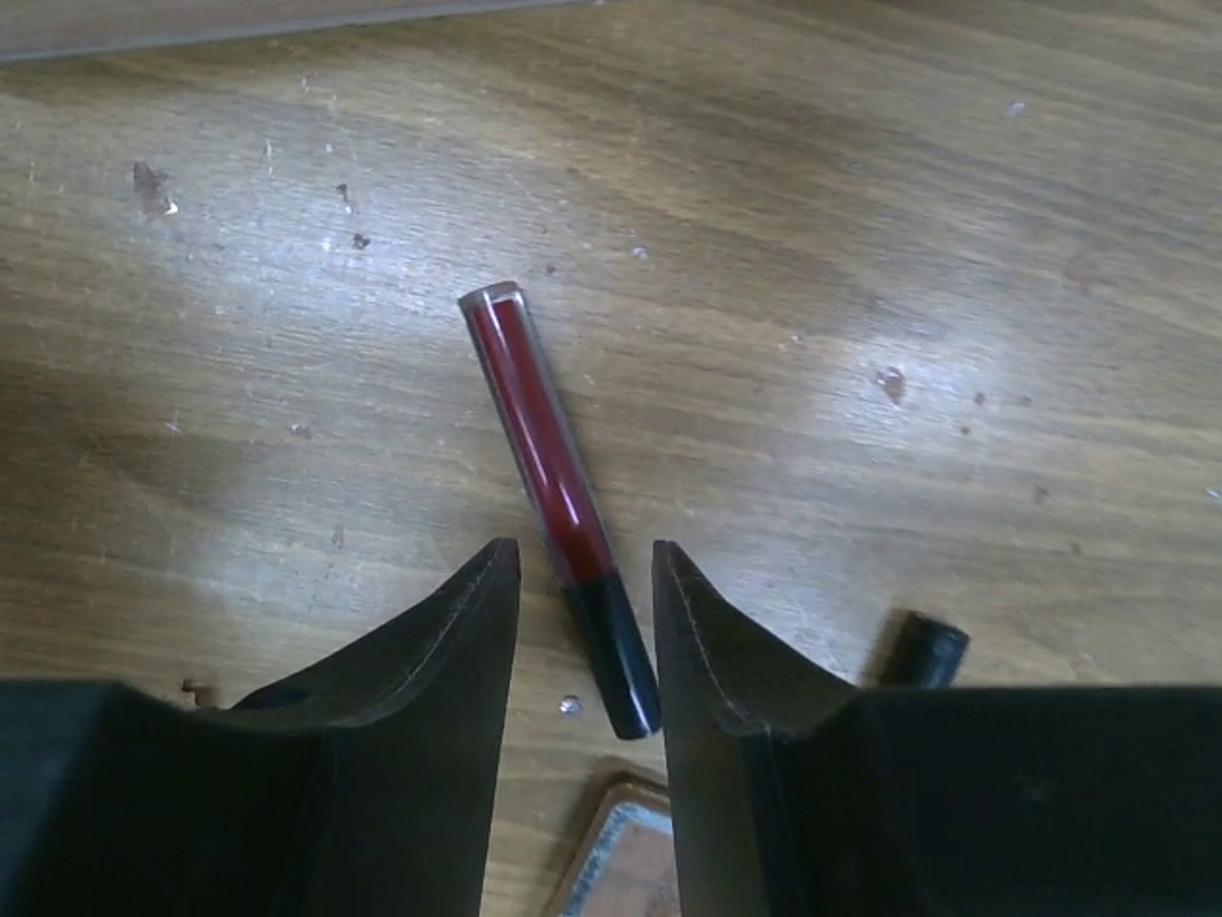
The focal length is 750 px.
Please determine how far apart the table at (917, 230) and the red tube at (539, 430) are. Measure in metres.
0.097
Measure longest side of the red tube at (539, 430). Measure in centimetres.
10.5
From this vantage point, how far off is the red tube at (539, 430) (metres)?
0.160
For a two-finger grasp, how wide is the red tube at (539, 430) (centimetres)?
1.2
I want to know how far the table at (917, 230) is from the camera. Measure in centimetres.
17.0
